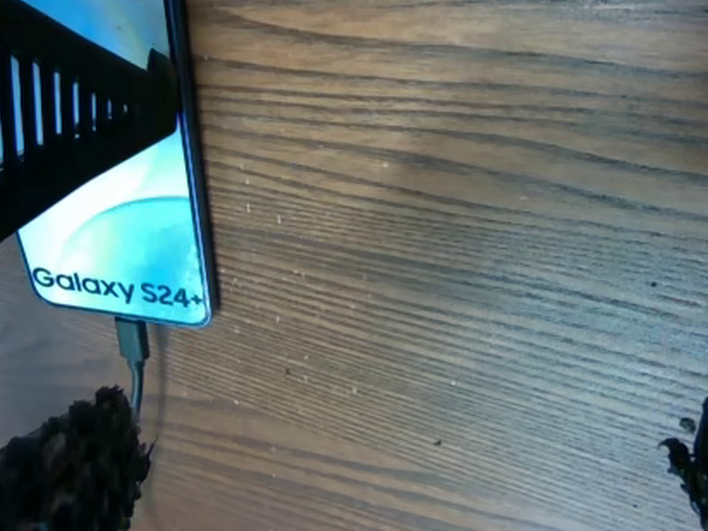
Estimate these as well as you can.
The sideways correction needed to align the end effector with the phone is 12 centimeters left.
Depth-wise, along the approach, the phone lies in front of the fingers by 11 centimeters.
